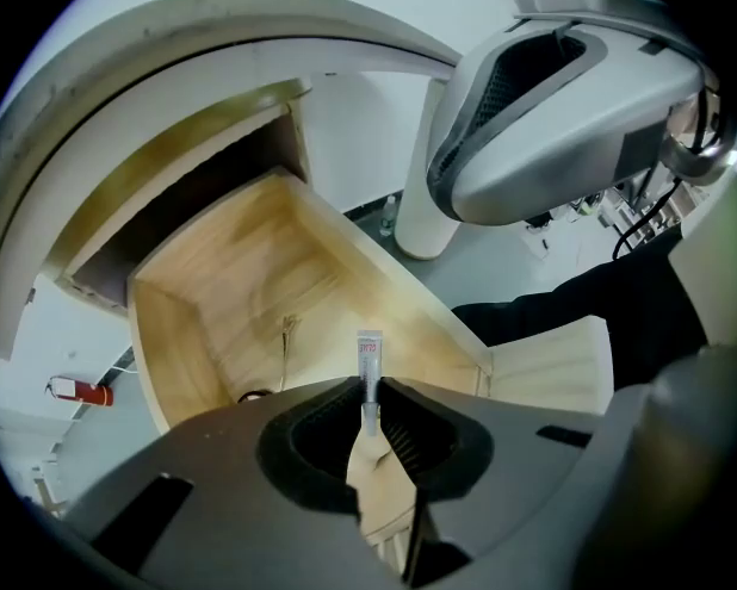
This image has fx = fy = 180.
Operator: What's the distance to point [490, 250] from the camera position?
[A] 144.4 cm
[B] 101.0 cm
Robot: B
Operator: depth of the open drawer located at [265, 267]
[A] 23.1 cm
[B] 7.1 cm
[C] 15.6 cm
[D] 10.5 cm
Robot: A
Operator: Which is further into the scene, point [225, 212] or the slim tube located at [370, 354]?
[A] point [225, 212]
[B] the slim tube located at [370, 354]
Robot: A
Operator: Compared with point [304, 399], is point [346, 341] closer to the camera?
[A] Yes
[B] No
Robot: B
Operator: I want to know how far point [490, 289] is from the camera.
[A] 48.4 cm
[B] 25.5 cm
[C] 92.1 cm
[D] 13.4 cm
Robot: C
Operator: Is it the case that point [324, 290] lies farther from the camera than point [525, 242]?
[A] No
[B] Yes
Robot: A
